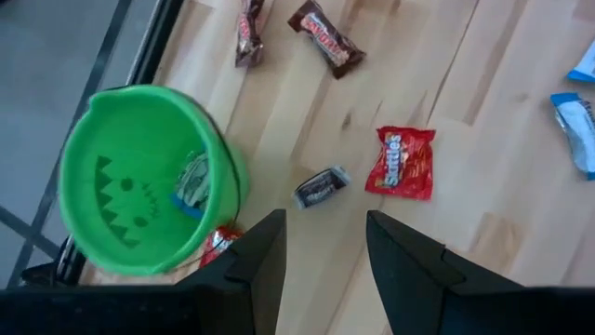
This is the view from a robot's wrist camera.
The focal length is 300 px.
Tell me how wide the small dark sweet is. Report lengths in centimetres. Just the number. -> 3.1
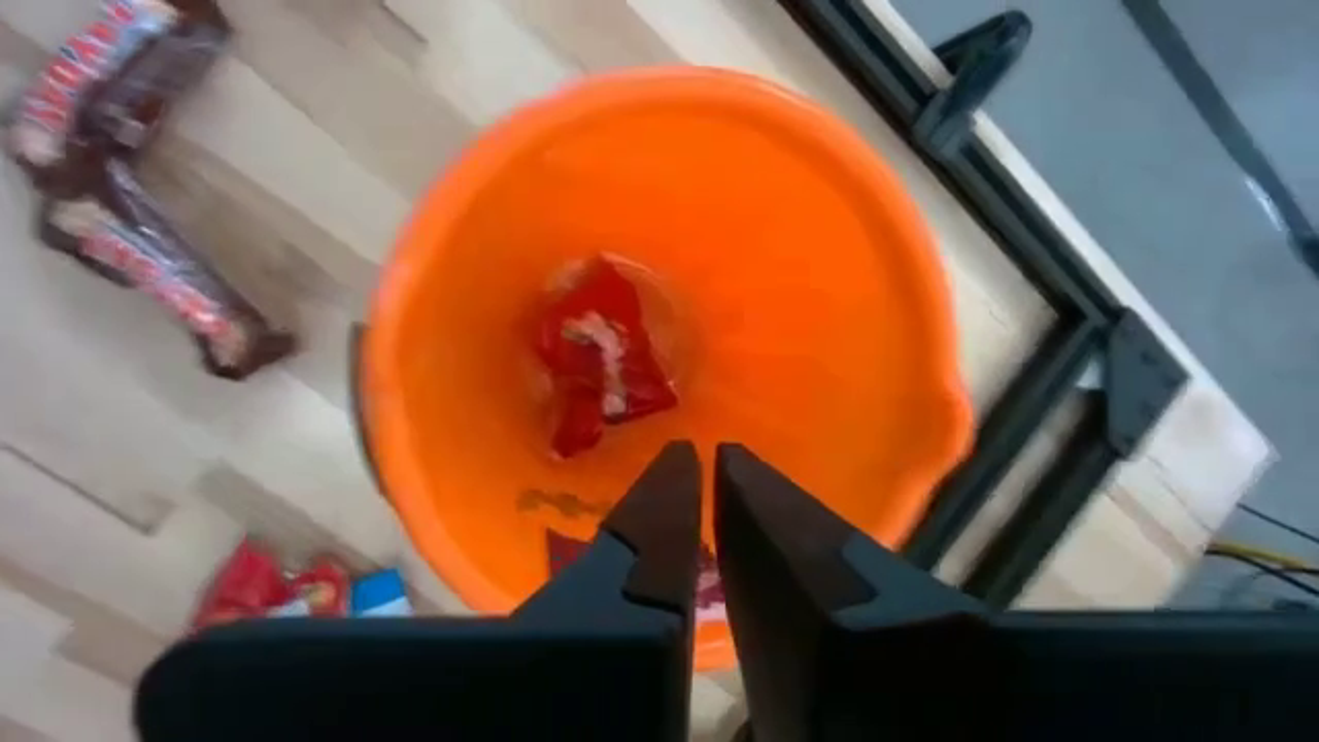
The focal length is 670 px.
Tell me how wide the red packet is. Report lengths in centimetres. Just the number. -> 4.8
